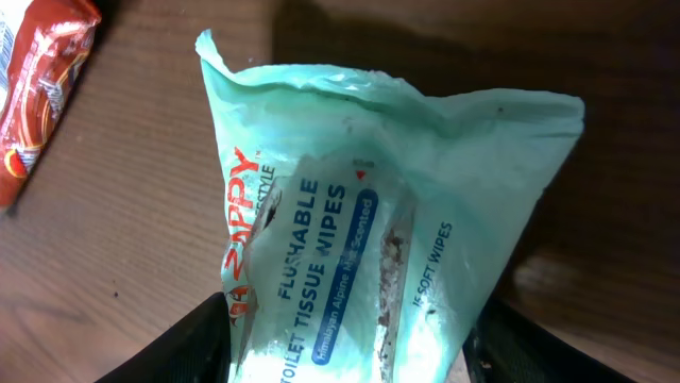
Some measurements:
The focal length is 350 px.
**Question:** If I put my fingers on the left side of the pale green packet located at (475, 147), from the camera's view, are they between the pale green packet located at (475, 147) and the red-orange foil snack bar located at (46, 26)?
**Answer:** yes

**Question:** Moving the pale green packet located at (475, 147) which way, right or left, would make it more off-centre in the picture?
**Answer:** right

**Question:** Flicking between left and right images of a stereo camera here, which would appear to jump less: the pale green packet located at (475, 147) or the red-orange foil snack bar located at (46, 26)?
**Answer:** the red-orange foil snack bar

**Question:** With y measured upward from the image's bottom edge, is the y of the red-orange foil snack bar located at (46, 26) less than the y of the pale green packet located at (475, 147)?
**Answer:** no

